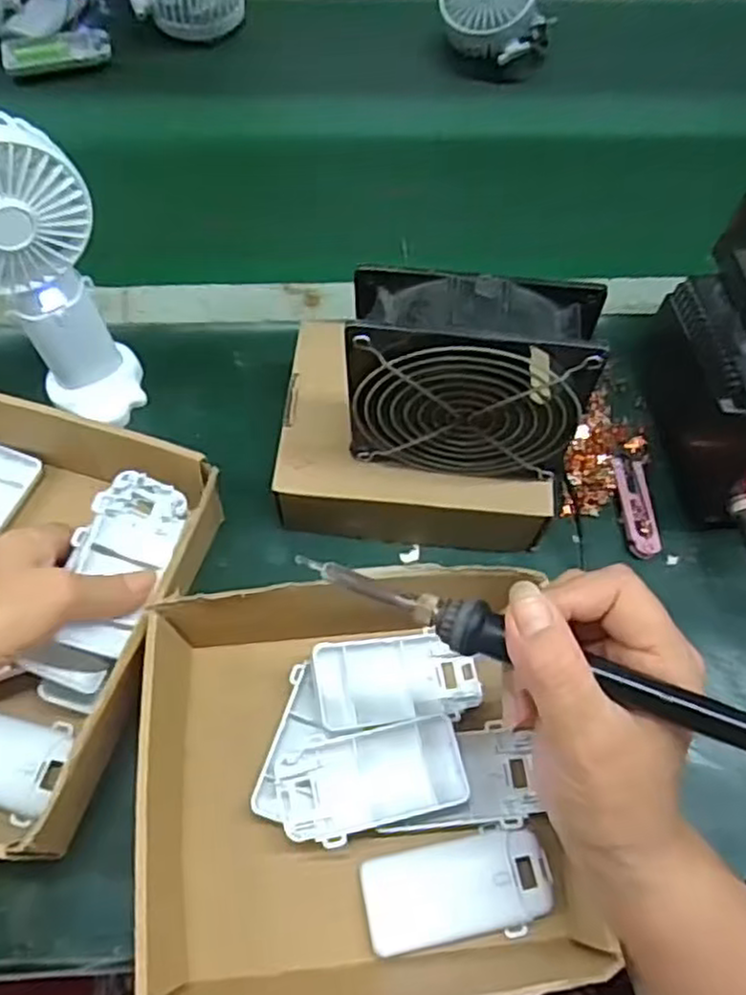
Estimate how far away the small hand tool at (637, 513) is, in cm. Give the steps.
Opposite edges: (624, 455), (646, 560)
Physical span across the view ~ 7.0 cm
Apparent span = sqrt((646 - 624)**2 + (560 - 455)**2) = 107 px
Focal length ~ 720 px
Depth = focal length * physical span / apparent span = 720 * 7.0 / 107 = 47.1 cm
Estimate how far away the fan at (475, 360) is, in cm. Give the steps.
Opposite edges: (345, 362), (607, 362)
Physical span across the view ~ 13.7 cm
Apparent span = 607 - 345 = 262 px
Depth = focal length * physical span / apparent span = 720 * 13.7 / 262 = 37.6 cm
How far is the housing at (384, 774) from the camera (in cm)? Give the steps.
Opposite edges: (278, 812), (460, 751)
Physical span across the view ~ 10.0 cm
Apparent span = sqrt((460 - 278)**2 + (812 - 751)**2) = 192 px
Depth = focal length * physical span / apparent span = 720 * 10.0 / 192 = 37.5 cm
